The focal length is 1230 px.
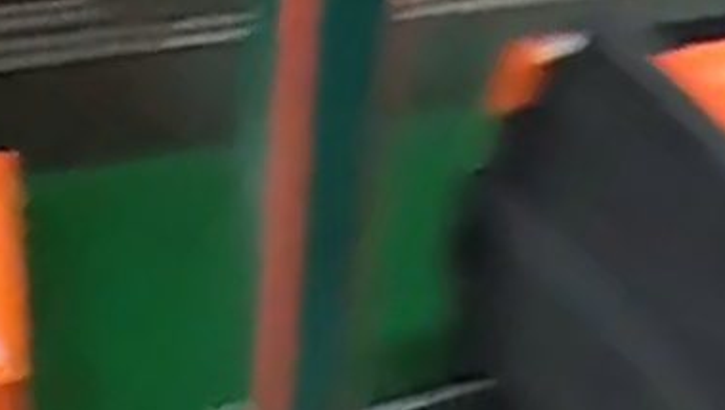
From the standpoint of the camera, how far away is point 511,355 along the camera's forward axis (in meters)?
0.627

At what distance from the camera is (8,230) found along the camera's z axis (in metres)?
0.628

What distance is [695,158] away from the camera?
502 mm

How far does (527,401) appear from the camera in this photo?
61.9 centimetres

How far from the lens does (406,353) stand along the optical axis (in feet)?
2.223

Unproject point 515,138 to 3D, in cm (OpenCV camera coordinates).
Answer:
(7.2, -3.1, 57.8)

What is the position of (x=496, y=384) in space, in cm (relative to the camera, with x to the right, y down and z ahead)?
(7.0, 9.3, 63.6)

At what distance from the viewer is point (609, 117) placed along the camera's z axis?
1.762 feet

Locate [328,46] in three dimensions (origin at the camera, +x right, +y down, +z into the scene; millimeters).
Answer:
(-12, -56, 435)

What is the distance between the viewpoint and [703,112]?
0.498 meters

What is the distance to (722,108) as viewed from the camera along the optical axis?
50.6cm

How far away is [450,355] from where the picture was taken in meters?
0.676
